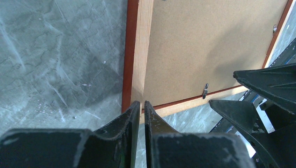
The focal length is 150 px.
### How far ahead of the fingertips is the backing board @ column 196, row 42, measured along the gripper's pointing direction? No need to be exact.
7 cm

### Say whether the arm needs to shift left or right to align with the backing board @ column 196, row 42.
Right

